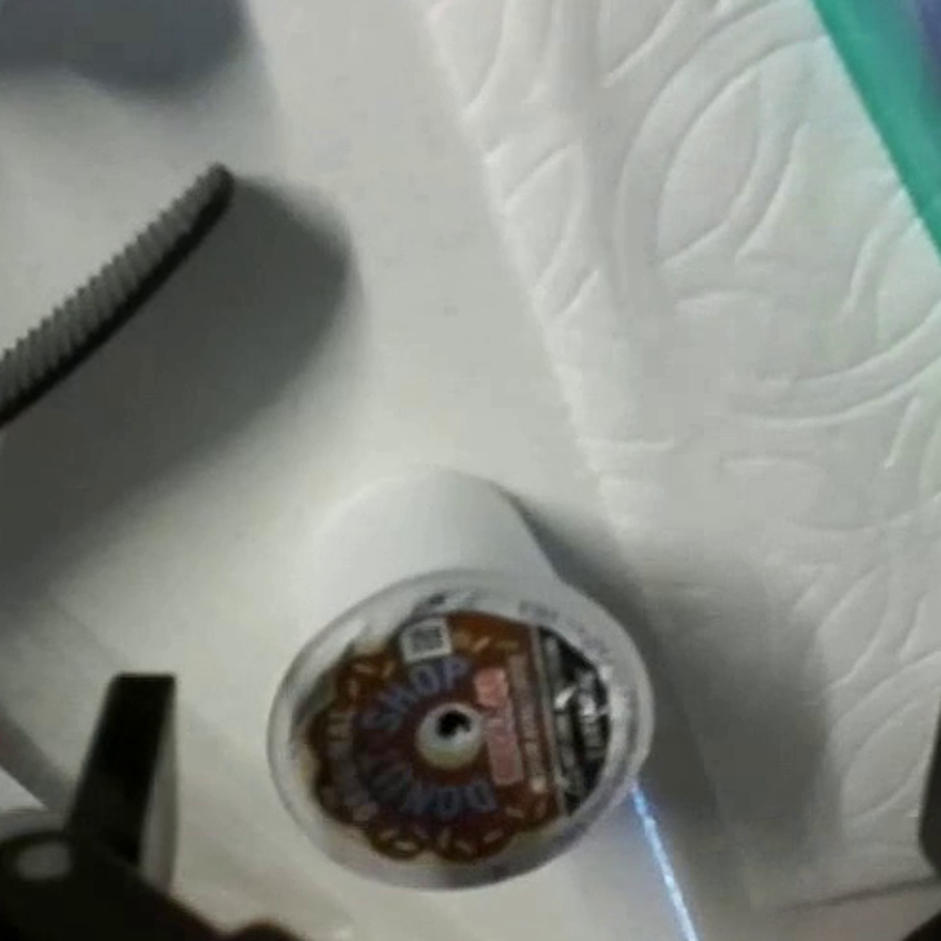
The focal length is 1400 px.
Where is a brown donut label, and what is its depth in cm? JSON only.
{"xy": [451, 741], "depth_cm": 18.5}
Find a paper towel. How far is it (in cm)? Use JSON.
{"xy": [833, 487], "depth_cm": 21.3}
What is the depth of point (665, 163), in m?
0.189
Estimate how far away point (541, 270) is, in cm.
19.7
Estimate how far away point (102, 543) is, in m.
0.218
